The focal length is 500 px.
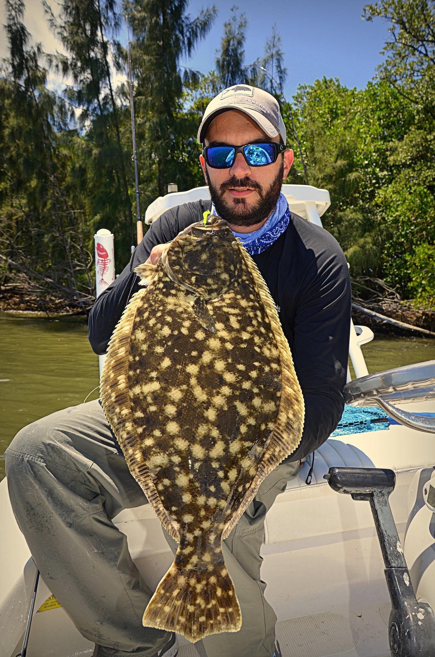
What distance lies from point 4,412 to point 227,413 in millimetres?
8762

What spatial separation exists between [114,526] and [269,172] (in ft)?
5.32

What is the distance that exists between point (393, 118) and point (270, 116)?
21.2 metres

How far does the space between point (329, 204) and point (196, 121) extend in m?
21.3

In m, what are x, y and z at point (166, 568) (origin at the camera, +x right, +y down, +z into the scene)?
(-0.23, 1.07, 2.22)

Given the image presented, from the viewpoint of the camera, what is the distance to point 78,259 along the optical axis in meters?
23.6

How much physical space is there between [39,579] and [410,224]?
19.0 meters

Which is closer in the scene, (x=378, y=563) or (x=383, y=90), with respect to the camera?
(x=378, y=563)

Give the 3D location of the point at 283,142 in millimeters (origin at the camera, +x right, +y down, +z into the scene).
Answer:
(294, -834, 2234)

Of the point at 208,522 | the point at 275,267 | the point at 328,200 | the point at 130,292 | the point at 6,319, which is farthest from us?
the point at 6,319

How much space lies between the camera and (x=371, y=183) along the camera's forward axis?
21500mm

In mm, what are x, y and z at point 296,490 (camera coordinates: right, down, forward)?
(361, 744, 2285)

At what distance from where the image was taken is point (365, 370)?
14.1 feet

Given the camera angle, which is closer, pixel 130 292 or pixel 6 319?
pixel 130 292

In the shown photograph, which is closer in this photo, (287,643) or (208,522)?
(208,522)

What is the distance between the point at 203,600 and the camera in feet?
4.51

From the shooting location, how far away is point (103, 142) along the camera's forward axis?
22.4m

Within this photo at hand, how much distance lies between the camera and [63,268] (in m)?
22.6

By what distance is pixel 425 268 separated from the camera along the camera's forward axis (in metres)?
17.0

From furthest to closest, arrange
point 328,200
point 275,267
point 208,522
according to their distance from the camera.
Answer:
point 328,200 → point 275,267 → point 208,522

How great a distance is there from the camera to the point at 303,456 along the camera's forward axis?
1.83 metres

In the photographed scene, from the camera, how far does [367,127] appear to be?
70.2 ft

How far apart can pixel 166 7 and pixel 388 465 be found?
2619 cm
